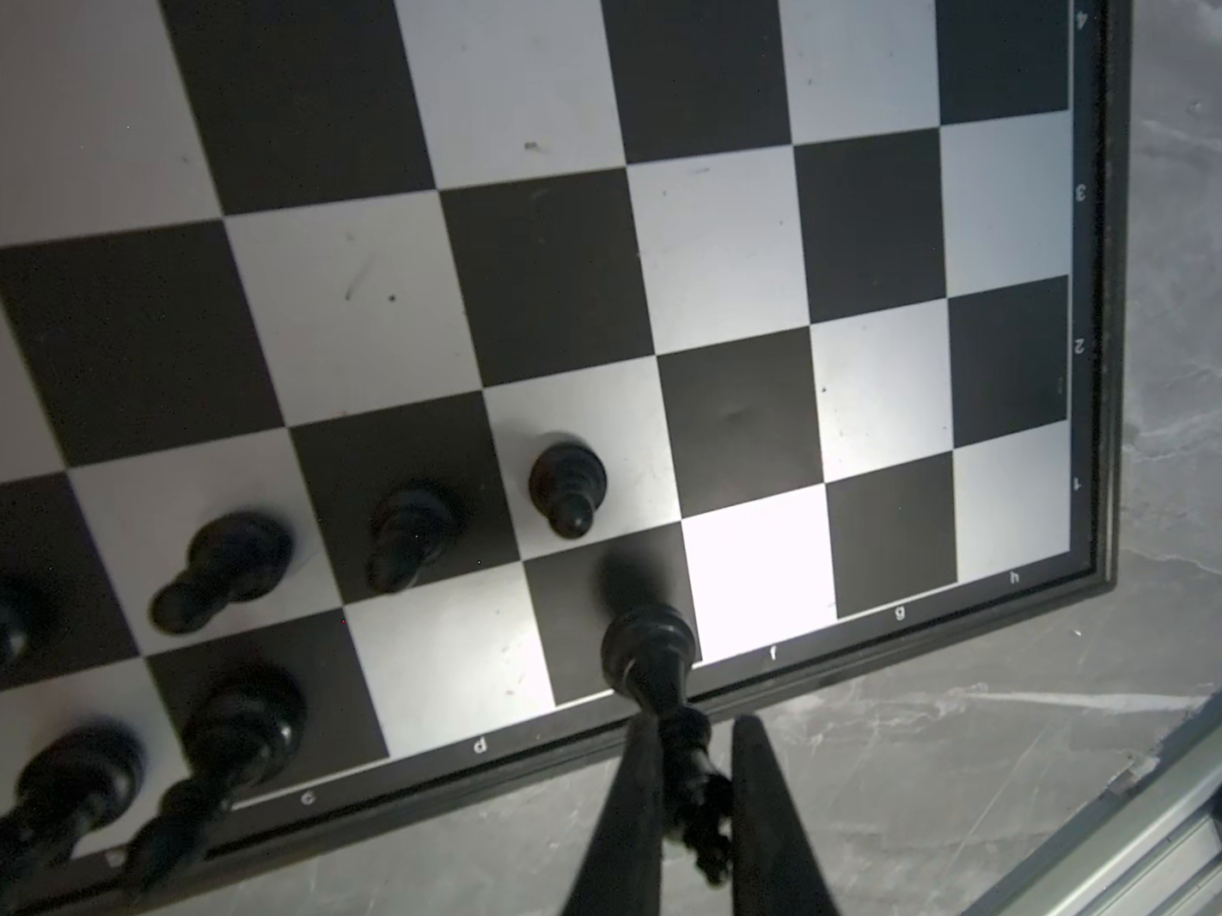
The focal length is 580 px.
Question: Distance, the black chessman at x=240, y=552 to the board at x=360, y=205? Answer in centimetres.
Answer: I'd say 6 centimeters.

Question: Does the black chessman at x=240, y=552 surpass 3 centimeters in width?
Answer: No

